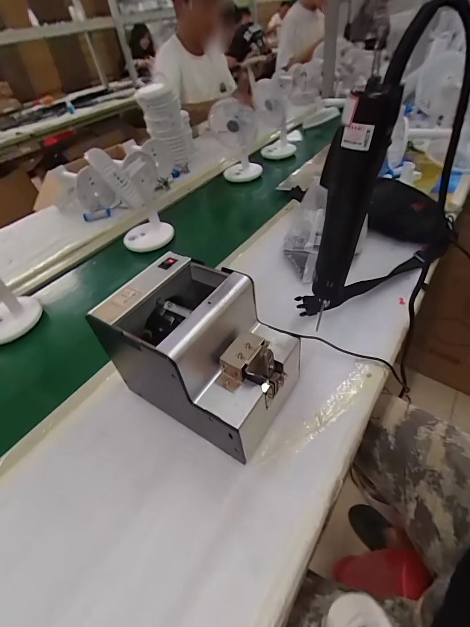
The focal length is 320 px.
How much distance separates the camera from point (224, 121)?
0.893 metres

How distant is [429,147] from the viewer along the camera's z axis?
33.50 inches

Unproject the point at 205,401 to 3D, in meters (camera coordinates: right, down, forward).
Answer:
(-0.029, 0.084, 0.304)

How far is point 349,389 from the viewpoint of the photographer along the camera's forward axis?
0.382 m

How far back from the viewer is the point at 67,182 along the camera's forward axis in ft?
2.885

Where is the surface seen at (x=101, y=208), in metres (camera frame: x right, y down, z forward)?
(-0.355, -0.279, 0.846)

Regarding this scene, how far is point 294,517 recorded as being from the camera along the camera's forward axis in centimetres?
29.4

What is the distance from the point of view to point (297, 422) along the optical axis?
0.356 meters

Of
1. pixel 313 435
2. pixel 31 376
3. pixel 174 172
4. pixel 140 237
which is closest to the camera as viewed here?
pixel 313 435

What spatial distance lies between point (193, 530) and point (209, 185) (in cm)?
85.5

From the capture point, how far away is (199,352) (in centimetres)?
32.3

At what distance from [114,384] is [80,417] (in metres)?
0.054

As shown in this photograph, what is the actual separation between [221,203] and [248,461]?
81.0cm

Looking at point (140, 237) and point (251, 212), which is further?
point (251, 212)

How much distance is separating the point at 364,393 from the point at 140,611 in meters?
0.293

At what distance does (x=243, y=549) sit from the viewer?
276 mm

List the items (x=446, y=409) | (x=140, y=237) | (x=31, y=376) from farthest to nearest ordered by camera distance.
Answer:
(x=446, y=409)
(x=140, y=237)
(x=31, y=376)

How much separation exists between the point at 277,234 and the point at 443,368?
3.013 ft

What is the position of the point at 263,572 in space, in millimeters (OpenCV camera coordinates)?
(24, 215, 265)

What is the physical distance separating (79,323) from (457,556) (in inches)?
27.17

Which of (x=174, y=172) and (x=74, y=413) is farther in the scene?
(x=174, y=172)

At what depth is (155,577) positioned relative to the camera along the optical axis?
26.0cm

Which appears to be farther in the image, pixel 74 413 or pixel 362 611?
pixel 74 413
